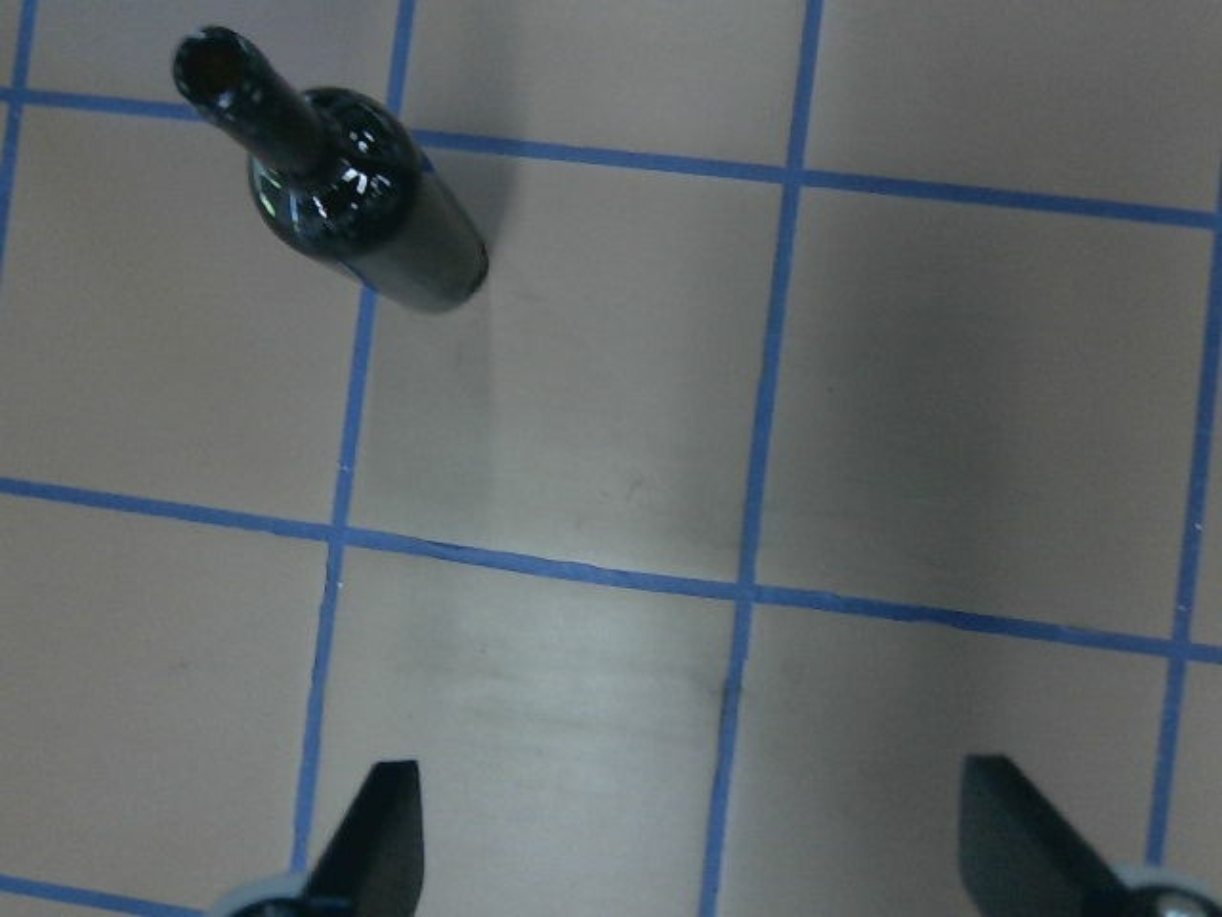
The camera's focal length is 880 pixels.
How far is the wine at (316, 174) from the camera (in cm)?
36.9
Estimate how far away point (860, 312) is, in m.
0.506
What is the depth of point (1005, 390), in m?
0.500
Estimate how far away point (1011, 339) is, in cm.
50.0
